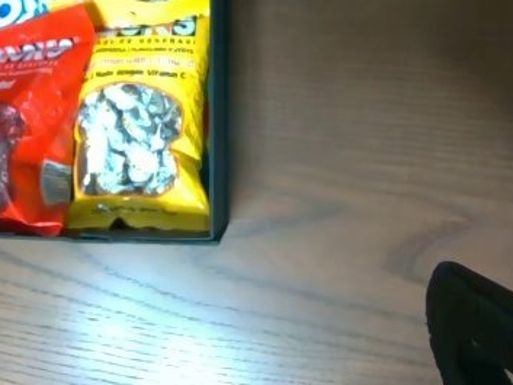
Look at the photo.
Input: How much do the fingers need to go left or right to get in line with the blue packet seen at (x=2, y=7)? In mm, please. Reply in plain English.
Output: For the fingers to line up with the blue packet seen at (x=2, y=7), the hand should shift 134 mm to the left.
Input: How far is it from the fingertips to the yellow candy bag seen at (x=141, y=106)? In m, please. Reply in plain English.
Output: From the end effector fingertips to the yellow candy bag seen at (x=141, y=106) it is 0.209 m.
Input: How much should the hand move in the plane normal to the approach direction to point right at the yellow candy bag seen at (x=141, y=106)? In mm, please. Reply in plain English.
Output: To center the yellow candy bag seen at (x=141, y=106) on the tool axis, the gripper moves 32 mm to the left and 39 mm down.
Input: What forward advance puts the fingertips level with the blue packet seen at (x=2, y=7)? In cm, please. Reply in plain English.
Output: The blue packet seen at (x=2, y=7) lies ahead of the gripper tips, along the gripper axis, by 26.2 cm.
